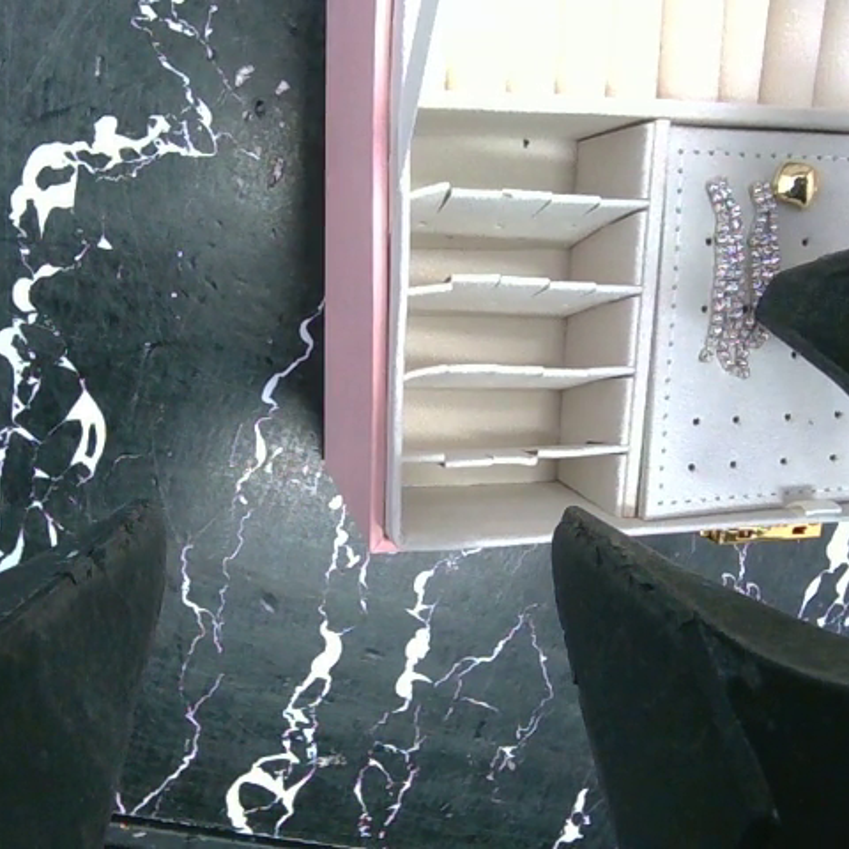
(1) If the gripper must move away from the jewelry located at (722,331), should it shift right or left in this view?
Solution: Left.
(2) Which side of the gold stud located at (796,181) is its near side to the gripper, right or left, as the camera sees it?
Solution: Left.
